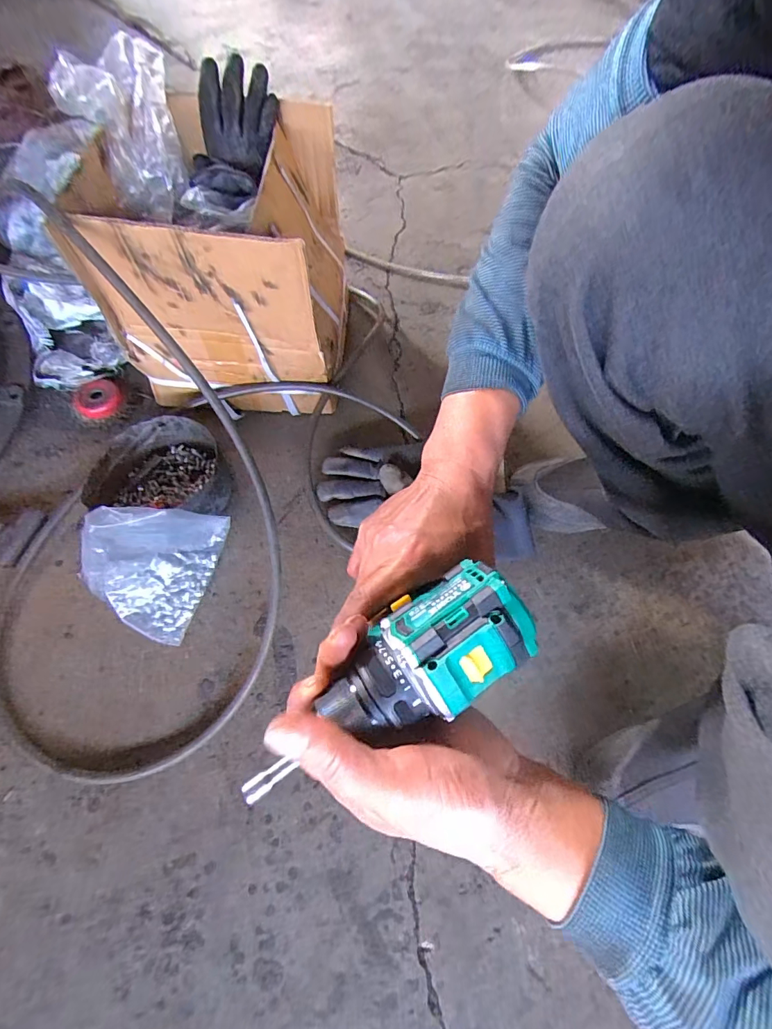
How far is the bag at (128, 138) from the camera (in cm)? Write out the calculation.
Opposite edges: (119, 31), (159, 223)
Real span ≈ 23.3 cm
Apparent span = √((159 - 119)² + (223 - 31)²) = 196 px
Focal length ≈ 440 px
Distance from the camera = focal length · real span / apparent span = 440 · 23.3 / 196 = 52.3 cm
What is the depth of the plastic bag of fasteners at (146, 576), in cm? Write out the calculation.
Opposite edges: (80, 548), (223, 548)
Real span ≈ 16.0 cm
Apparent span = 223 - 80 = 143 px
Distance from the camera = focal length · real span / apparent span = 440 · 16.0 / 143 = 49.2 cm
